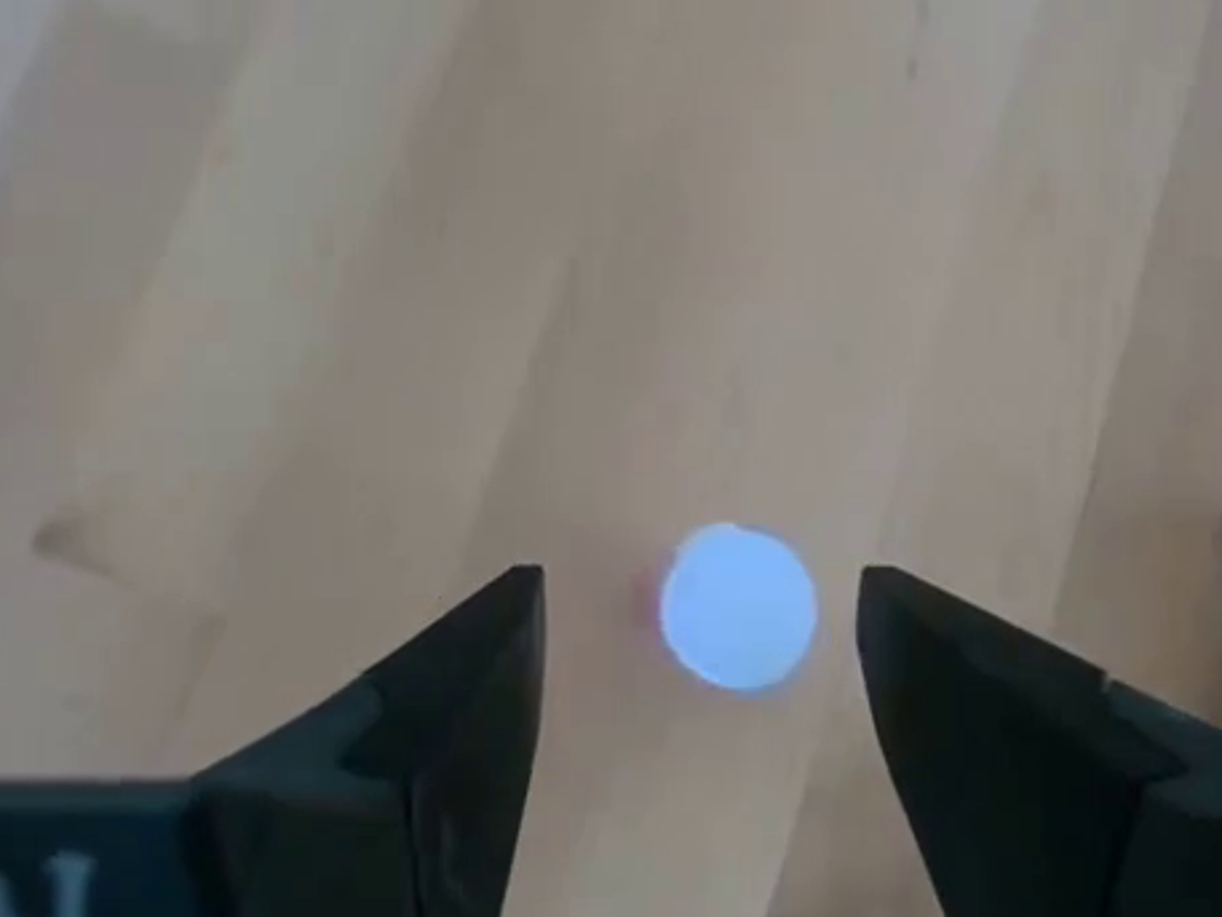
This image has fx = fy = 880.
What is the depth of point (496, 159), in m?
0.219
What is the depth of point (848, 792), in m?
0.205
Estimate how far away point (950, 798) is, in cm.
8.5
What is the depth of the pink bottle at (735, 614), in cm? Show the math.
Physical size ≈ 2.7 cm
Endpoints: (721, 689), (752, 531)
Size in the image = √((752 − 721)² + (689 − 531)²) = 161 px
Depth = focal length × physical size ÷ size in the image = 880 × 2.7 ÷ 161 = 14.8 cm
